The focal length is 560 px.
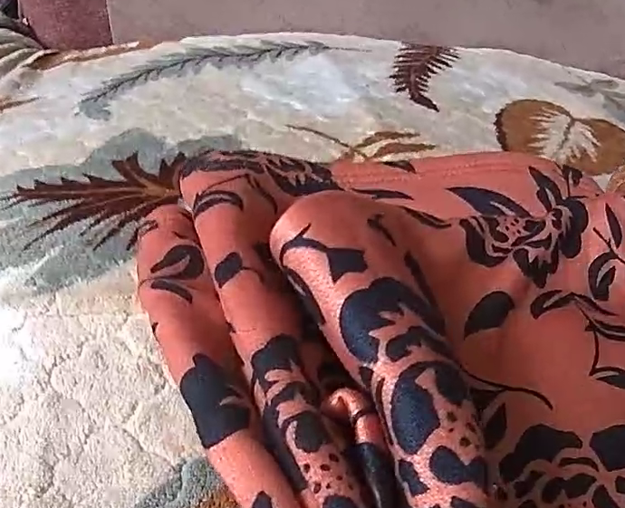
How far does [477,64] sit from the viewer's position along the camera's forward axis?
0.510 metres

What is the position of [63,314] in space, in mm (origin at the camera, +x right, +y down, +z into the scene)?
(-102, 21, 213)

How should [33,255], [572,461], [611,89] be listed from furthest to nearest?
[611,89] → [33,255] → [572,461]

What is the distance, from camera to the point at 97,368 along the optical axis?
0.638ft

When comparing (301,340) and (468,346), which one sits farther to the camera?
(468,346)

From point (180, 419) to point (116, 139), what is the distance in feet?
0.696

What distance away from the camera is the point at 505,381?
0.508ft

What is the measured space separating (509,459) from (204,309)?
93 millimetres

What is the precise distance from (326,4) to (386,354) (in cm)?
52.1

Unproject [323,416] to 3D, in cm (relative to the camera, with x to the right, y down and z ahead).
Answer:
(0.3, 3.3, 11.1)

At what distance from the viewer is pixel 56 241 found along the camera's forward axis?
25.0 cm

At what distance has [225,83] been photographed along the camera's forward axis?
39.9cm

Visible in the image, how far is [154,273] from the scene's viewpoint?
0.174 m

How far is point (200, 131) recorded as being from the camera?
34.1cm

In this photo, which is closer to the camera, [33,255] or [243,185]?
[243,185]

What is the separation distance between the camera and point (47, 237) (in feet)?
0.830

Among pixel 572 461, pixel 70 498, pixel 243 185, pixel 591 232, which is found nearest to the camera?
pixel 572 461

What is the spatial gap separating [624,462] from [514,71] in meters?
0.469

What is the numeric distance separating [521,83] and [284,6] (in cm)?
24.1

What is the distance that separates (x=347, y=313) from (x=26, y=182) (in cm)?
24.9

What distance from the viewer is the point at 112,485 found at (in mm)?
159

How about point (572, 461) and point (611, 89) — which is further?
point (611, 89)

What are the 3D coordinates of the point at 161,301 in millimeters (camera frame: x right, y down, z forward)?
(-44, 13, 158)
